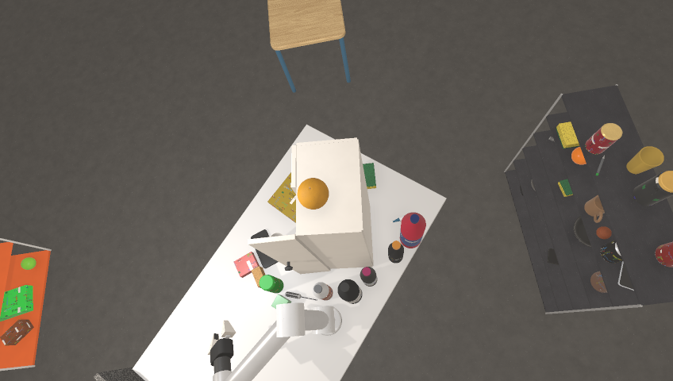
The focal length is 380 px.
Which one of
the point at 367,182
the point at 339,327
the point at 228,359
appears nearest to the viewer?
the point at 228,359

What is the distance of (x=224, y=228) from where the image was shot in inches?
93.52

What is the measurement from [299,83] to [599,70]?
6.273 feet

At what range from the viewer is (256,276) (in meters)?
1.57

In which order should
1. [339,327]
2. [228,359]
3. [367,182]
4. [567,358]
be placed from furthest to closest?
[567,358], [367,182], [339,327], [228,359]

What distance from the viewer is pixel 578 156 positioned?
151.7cm

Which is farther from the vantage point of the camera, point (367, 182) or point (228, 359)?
point (367, 182)

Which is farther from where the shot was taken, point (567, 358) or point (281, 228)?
point (567, 358)

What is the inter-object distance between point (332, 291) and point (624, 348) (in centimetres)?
152.3

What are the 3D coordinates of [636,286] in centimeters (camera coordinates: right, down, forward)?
(97.3, 31.3, 124.7)

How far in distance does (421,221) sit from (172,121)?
6.792ft

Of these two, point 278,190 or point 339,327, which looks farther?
point 278,190

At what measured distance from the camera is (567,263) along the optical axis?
1744 mm

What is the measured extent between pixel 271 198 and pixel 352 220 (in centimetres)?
78.8

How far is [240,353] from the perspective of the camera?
152.8cm

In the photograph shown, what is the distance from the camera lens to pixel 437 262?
2139mm

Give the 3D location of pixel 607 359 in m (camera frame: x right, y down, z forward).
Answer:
(1.327, 0.826, 1.881)

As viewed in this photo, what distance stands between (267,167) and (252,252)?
0.93m

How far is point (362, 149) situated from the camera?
2.43 meters

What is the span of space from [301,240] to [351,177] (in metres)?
0.23

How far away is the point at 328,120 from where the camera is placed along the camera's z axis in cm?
253.1

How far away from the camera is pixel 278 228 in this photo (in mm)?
1679

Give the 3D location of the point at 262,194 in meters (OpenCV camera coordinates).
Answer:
(-0.337, 0.016, 1.744)
